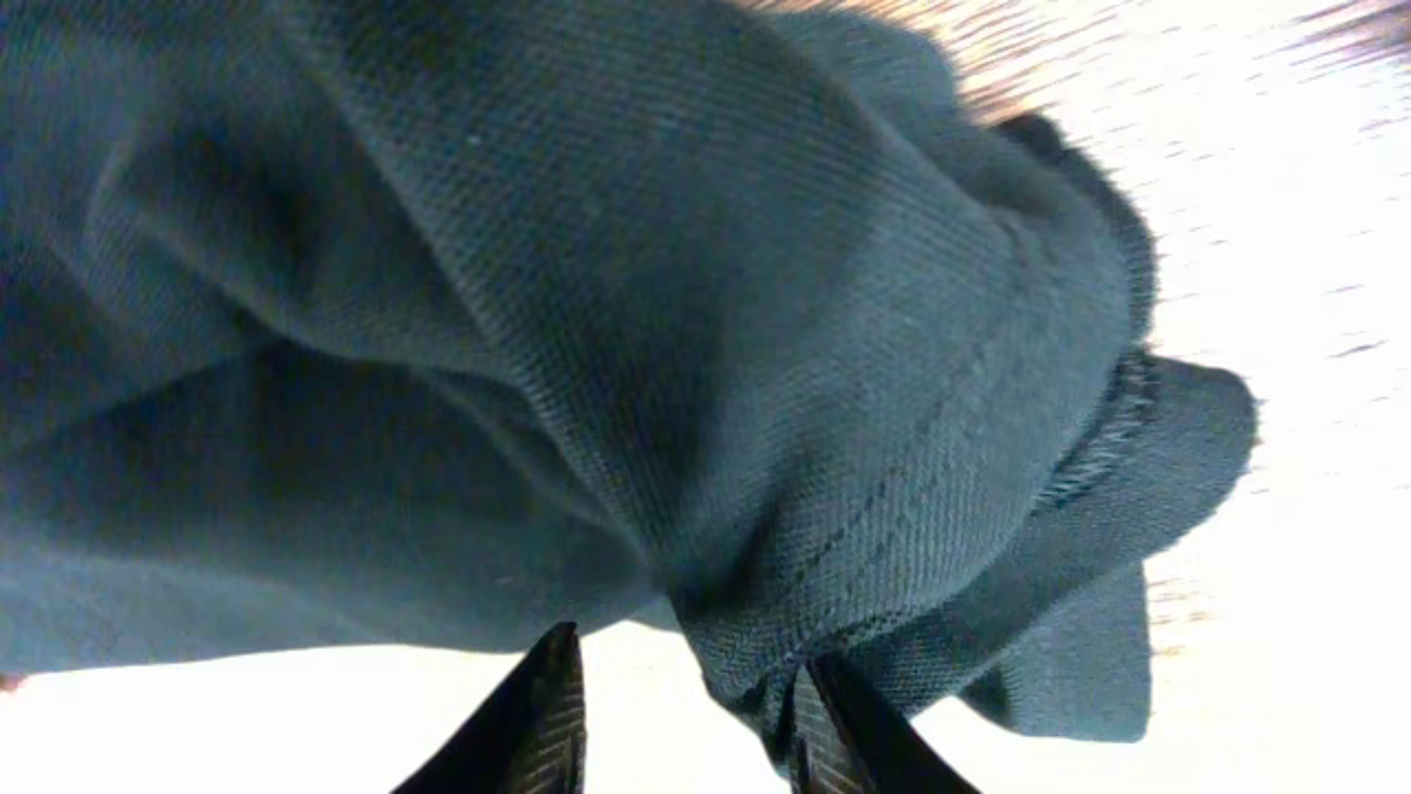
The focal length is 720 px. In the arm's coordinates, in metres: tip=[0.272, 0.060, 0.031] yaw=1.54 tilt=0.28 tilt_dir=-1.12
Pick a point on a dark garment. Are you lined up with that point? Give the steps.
Dark garment: pixel (556, 309)
Going straight down, the gripper lands at: (757, 465)
Error right in the image: about -0.015 m
Error up in the image: about 0.050 m
Image right, in the arm's axes = (cos(yaw), sin(yaw)) = (cos(1.54), sin(1.54)) = (0.031, 1.000)
Image up, in the arm's axes = (-sin(yaw), cos(yaw)) = (-1.000, 0.031)
Move = error right * image right + error up * image up = -0.015 * (0.031, 1.000) + 0.050 * (-1.000, 0.031) = (-0.050, -0.013) m
Target = tip + move = (0.272, 0.060) + (-0.050, -0.013) = (0.222, 0.047) m
Distance to move = sqrt((-0.050)^2 + (-0.013)^2) = 0.052 m
Lined up (within 0.02 m)? 0.052 >= 0.02, so no
